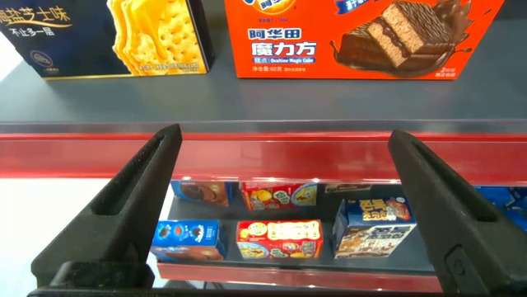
What's nearer the camera in this picture, the orange box at pixel <370, 40> or the red pack at pixel <278, 239>?
The orange box
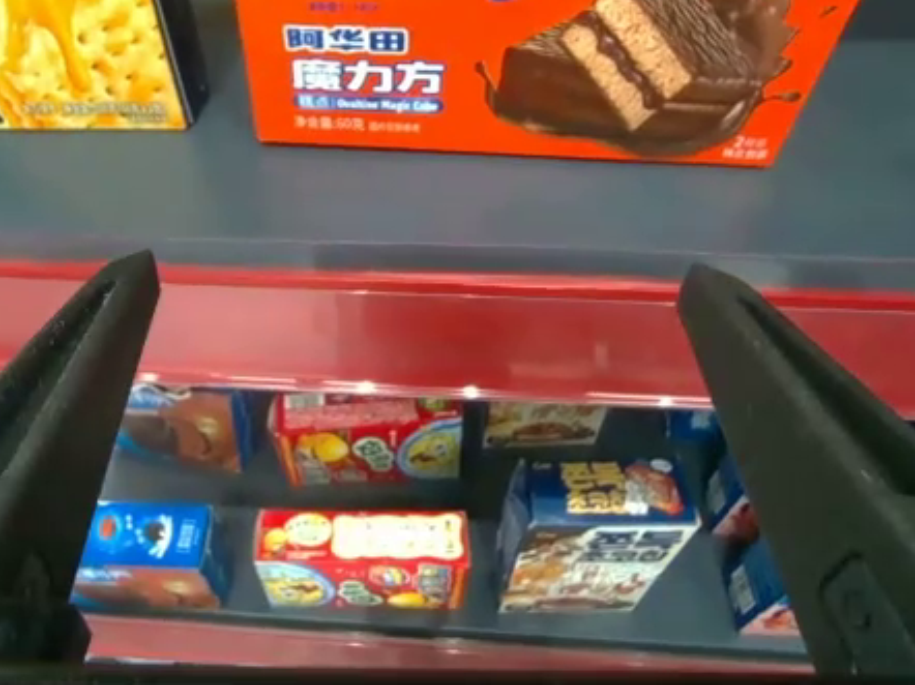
What's nearer the camera in this picture, the red pack at pixel <338, 559> or the orange box at pixel <601, 50>?
The orange box
